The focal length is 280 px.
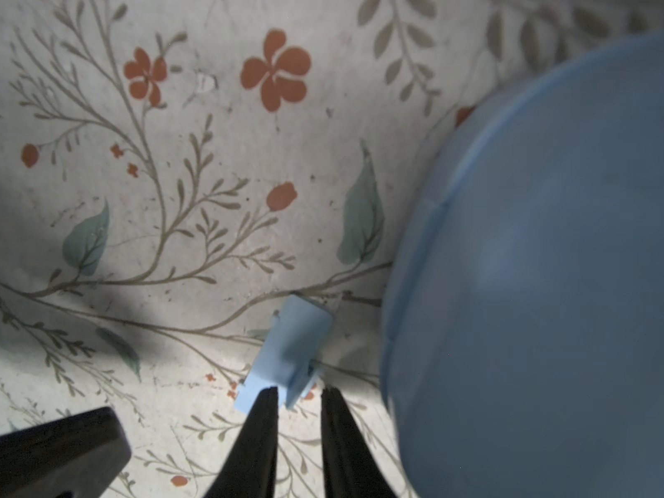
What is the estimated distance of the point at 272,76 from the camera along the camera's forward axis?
6.9 centimetres

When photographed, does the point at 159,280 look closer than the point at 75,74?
No

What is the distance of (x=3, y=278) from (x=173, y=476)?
11.6cm

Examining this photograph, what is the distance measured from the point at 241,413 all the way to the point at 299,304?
59 mm

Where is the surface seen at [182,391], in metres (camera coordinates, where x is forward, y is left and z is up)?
(0.113, 0.064, -0.056)

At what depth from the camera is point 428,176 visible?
7.6cm

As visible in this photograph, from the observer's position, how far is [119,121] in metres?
0.075

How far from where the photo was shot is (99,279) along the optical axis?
0.314ft

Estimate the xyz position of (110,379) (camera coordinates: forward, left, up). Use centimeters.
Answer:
(11.5, 9.9, -5.4)

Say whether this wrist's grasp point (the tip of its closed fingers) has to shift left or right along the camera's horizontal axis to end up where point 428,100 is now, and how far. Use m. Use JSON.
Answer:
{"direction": "right", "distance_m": 0.033}

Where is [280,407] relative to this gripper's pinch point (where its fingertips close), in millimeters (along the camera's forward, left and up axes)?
(15, 11, -10)

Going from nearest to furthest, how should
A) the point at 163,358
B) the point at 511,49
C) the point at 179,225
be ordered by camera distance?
1. the point at 511,49
2. the point at 179,225
3. the point at 163,358

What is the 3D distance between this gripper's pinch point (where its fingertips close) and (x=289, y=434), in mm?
32

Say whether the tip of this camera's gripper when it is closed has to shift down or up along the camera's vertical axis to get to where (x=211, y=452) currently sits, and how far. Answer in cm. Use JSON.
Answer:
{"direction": "down", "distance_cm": 3.9}

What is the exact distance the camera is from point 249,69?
0.069 meters

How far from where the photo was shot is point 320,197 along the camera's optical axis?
0.080m

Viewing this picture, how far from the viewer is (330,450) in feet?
0.257

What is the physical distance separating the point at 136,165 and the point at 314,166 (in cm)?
5.5

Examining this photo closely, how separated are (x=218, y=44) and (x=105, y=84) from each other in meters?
0.036

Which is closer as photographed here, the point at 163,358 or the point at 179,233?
the point at 179,233

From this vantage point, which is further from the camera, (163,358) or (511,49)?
(163,358)

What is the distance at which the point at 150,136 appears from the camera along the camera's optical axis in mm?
76

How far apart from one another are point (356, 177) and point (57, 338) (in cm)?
13.9

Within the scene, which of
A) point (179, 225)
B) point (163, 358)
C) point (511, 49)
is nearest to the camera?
point (511, 49)

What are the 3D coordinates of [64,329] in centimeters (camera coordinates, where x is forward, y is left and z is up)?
(10.6, 11.3, -3.2)

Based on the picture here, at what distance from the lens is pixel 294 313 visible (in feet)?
0.309

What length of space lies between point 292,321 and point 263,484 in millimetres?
41
